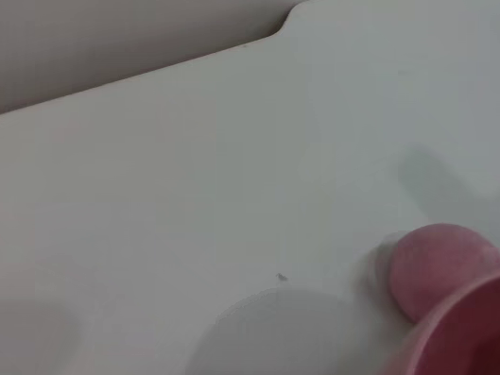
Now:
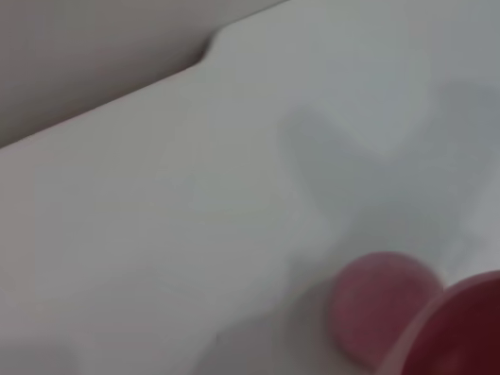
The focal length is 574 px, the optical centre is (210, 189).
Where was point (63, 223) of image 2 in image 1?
[140, 163]
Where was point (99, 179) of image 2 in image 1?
[174, 129]
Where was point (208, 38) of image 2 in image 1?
[284, 12]
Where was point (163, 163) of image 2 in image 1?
[232, 122]
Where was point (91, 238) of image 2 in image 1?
[164, 180]
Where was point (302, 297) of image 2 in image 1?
[355, 259]
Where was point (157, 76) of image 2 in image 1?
[229, 43]
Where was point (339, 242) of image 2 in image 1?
[393, 215]
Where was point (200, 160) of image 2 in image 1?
[267, 123]
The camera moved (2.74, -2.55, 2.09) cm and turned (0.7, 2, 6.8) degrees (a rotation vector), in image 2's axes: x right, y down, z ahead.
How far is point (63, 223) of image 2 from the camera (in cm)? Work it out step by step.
Same point in image 1: (140, 163)
Lens distortion: small
Without the rotation = (140, 163) rotated by (-0.7, -2, -6.8) degrees = (117, 180)
Shift in x = 117 - 63 = 54 px
Pixels from centre = 117 - 210 = -93 px
Depth = (focal length * move right - pixels from centre * move ahead) / shift = (574 * 2.74 - (-93) * 2.09) / 54 = (1572.76 - (-194.37)) / 54 = 1767.13 / 54 = 32.7 cm
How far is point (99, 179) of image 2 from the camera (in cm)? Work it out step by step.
Same point in image 1: (174, 129)
Lens distortion: small
Without the rotation = (174, 129) rotated by (-0.7, -2, -6.8) degrees = (147, 142)
Shift in x = 147 - 99 = 48 px
Pixels from centre = 147 - 210 = -63 px
Depth = (focal length * move right - pixels from centre * move ahead) / shift = (574 * 2.74 - (-63) * 2.09) / 48 = (1572.76 - (-131.67)) / 48 = 1704.43 / 48 = 35.5 cm
